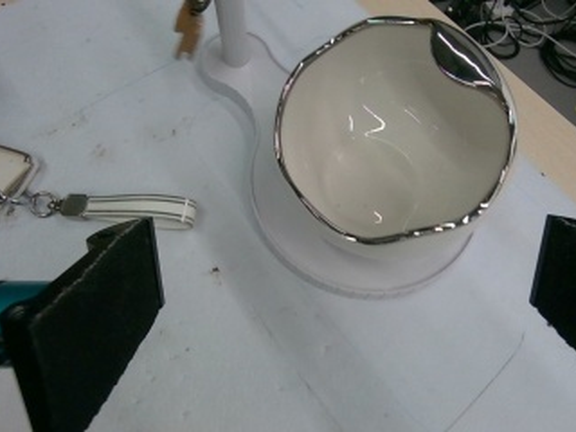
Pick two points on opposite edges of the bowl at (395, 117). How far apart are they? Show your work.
Physical size ≈ 12.1 cm
Edge pixels: (274, 136), (515, 136)
Apparent size = 515 - 274 = 241 px
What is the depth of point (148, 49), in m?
0.33
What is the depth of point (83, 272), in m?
0.07
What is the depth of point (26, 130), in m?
0.29
